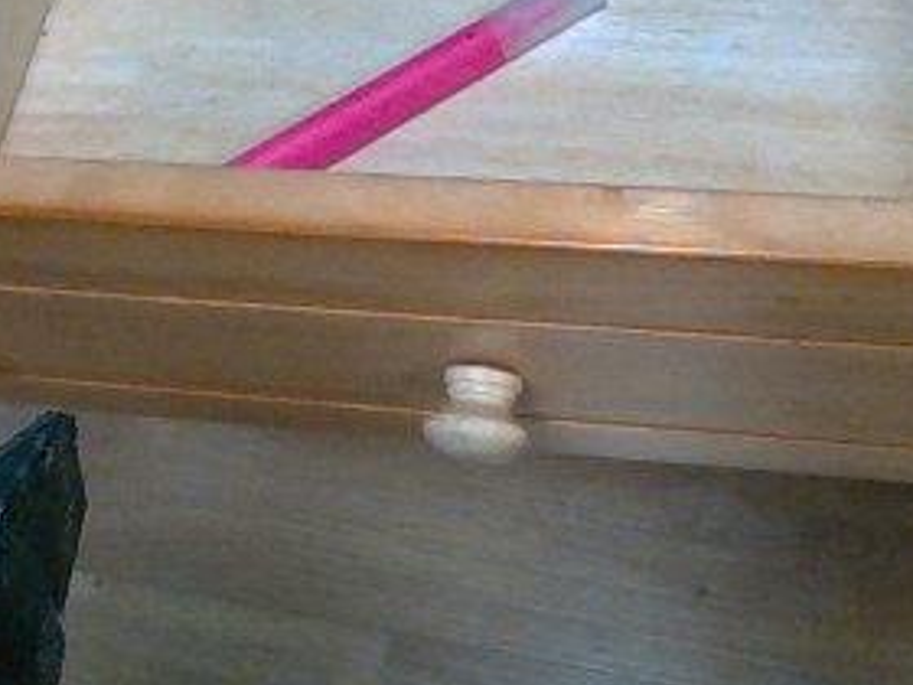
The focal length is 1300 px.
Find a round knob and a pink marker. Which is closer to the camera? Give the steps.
Round knob: at (474, 406), depth ≈ 29.6 cm
Pink marker: at (409, 79), depth ≈ 37.6 cm
Compare the depths: 29.6 < 37.6
Closer to the camera: round knob
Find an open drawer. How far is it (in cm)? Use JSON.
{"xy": [810, 373], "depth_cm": 27.7}
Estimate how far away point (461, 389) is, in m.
0.298
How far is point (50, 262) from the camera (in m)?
0.281
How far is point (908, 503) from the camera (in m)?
0.594
